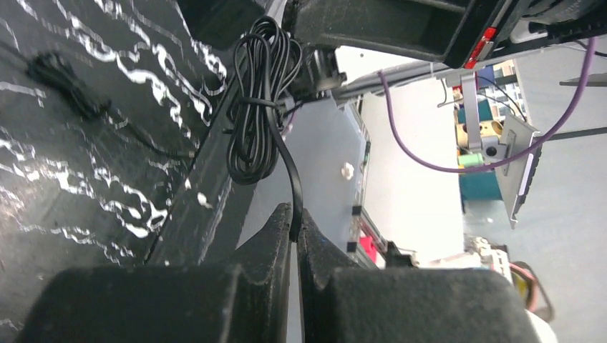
Of point column 23, row 284 and point column 454, row 116, nearest the camera position is point column 23, row 284.
For point column 206, row 72 versus point column 332, row 259, closer to the camera is point column 332, row 259.
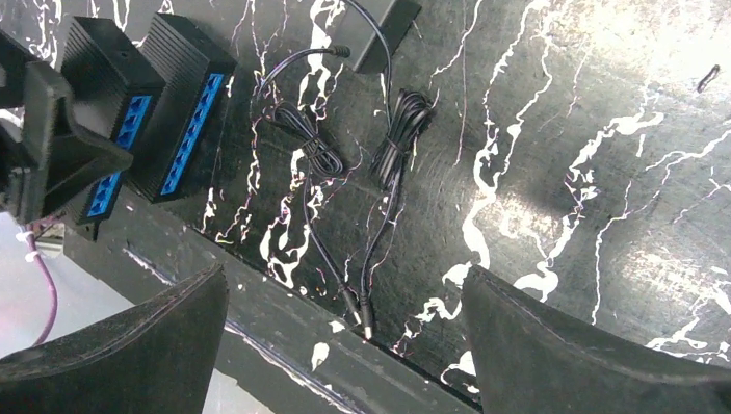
Of point column 370, row 128 and point column 726, row 74, nearest the camera position is point column 726, row 74.
For point column 29, row 231 versus point column 543, row 85, closer to the camera is point column 543, row 85.
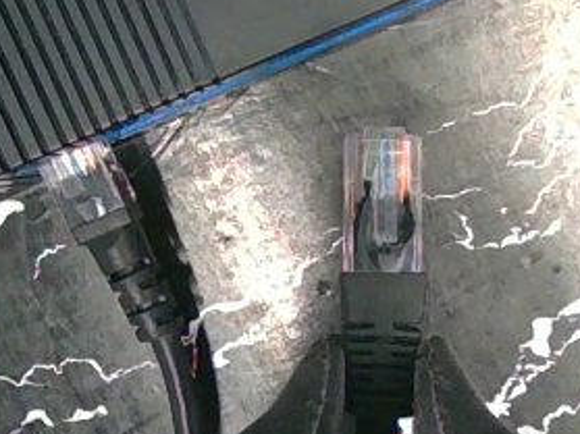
Of point column 520, row 113 and point column 383, row 341, nearest the camera position is point column 383, row 341.
For point column 387, row 395 versus point column 317, row 297, closer to the camera is point column 387, row 395.
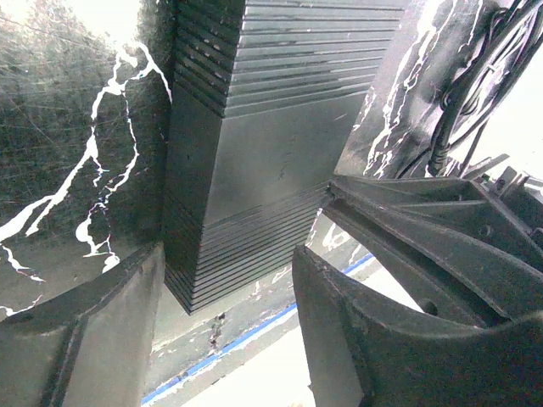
Of point column 253, row 82 and point column 346, row 210, nearest the camera position is point column 253, row 82.
For point column 387, row 17 versus point column 240, row 356, closer to the camera is point column 387, row 17.
